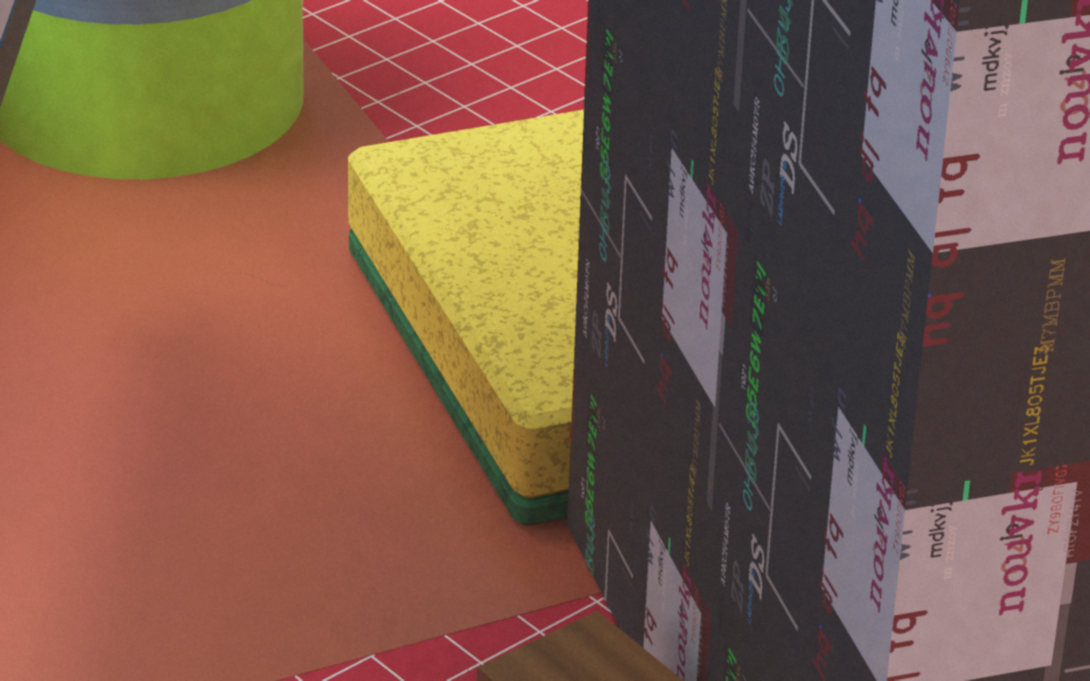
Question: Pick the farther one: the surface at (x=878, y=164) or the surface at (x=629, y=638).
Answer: surface at (x=629, y=638)

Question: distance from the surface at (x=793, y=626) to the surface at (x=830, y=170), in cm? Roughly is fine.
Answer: 8

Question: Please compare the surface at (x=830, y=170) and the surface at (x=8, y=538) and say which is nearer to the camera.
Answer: surface at (x=830, y=170)

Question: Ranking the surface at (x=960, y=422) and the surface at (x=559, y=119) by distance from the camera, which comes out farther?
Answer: surface at (x=559, y=119)

